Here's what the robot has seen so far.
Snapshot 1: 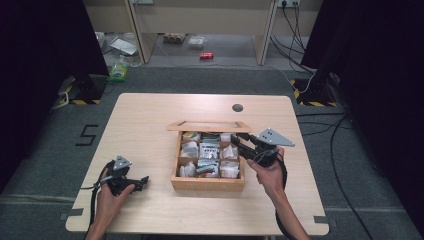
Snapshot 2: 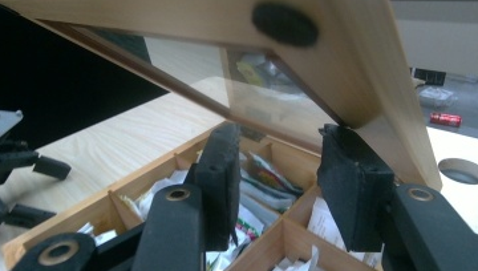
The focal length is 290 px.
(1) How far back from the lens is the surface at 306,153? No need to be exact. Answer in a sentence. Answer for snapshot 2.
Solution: The surface at 306,153 appears at a camera distance of 26 cm.
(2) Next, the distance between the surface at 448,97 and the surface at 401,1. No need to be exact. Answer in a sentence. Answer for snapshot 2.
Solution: As the crow flies, the surface at 448,97 to the surface at 401,1 is 73 cm.
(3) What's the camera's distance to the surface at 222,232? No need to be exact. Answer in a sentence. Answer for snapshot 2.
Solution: The range from the camera to the surface at 222,232 is 8 cm.
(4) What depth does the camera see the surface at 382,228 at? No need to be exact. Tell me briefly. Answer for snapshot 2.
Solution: The camera depth at the surface at 382,228 is 7 cm.
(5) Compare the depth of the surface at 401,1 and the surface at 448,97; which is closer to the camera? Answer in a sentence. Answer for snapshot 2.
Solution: Depth-wise, of the surface at 401,1 and the surface at 448,97, the nearer is the surface at 401,1.
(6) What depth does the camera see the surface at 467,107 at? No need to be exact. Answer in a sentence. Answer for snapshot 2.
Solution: The camera is separated from the surface at 467,107 by 157 cm.
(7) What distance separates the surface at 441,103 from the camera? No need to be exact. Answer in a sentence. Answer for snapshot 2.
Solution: The range from the camera to the surface at 441,103 is 161 cm.
